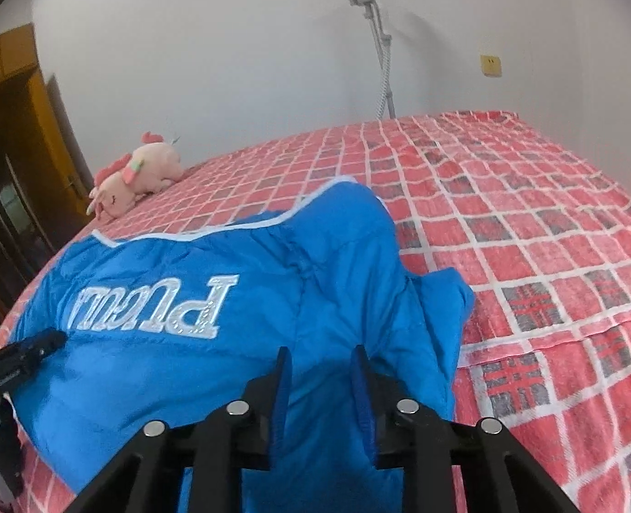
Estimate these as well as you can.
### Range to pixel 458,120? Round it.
0.62 m

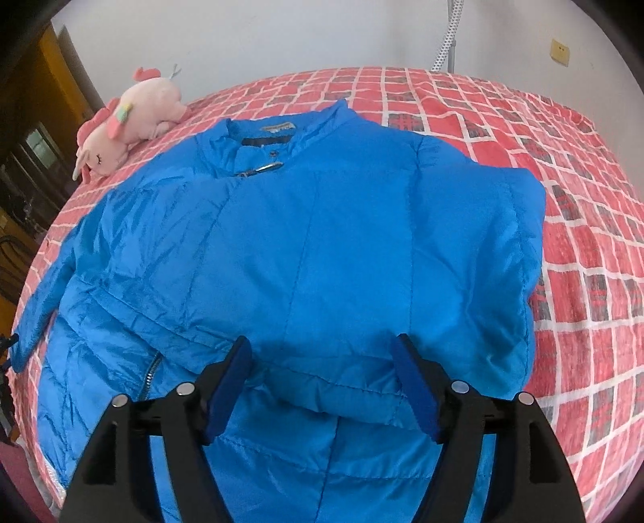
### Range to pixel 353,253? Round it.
0.14 m

